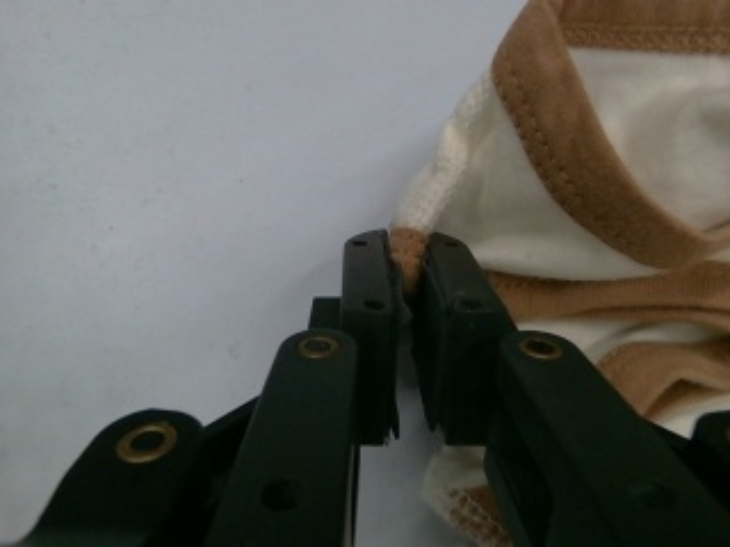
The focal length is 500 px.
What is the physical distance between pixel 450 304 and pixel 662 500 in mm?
38

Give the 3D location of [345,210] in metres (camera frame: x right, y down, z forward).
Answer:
(-0.005, -0.016, 0.125)

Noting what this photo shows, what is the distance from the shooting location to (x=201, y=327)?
4.72 inches

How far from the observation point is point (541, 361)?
6.9 centimetres

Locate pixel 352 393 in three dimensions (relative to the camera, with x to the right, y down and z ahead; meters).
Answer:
(-0.002, 0.016, 0.064)

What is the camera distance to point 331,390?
0.065 metres

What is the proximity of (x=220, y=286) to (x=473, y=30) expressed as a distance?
99 millimetres

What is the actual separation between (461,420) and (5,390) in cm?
11.3

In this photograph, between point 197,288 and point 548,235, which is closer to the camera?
point 548,235

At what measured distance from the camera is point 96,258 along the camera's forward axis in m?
0.132

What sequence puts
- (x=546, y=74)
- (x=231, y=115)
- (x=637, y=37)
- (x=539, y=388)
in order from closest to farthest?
(x=539, y=388) < (x=546, y=74) < (x=637, y=37) < (x=231, y=115)

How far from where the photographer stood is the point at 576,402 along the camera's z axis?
0.061m

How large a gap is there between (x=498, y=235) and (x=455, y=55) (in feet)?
0.202

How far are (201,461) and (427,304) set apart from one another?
4.7cm

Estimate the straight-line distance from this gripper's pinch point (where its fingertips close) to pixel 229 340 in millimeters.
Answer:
44

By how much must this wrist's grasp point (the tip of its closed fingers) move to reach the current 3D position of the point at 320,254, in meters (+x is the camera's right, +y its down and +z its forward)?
(-0.022, -0.011, 0.010)

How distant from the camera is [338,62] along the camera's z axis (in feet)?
0.468

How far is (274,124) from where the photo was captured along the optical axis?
0.138m

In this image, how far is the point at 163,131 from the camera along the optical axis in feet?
0.471

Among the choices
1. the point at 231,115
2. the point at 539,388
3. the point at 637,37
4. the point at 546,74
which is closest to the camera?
the point at 539,388

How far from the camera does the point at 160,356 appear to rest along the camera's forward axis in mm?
119

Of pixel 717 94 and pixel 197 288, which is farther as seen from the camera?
pixel 197 288

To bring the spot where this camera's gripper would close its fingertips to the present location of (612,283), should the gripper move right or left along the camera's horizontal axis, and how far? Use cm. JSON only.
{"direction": "right", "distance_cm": 3.7}

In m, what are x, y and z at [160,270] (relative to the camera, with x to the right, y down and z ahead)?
(-0.053, -0.001, 0.127)

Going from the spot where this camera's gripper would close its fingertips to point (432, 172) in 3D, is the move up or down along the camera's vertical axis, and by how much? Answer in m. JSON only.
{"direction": "up", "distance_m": 0.029}

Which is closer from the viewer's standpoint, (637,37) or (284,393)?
(284,393)

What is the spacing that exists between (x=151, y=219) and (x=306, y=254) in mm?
46
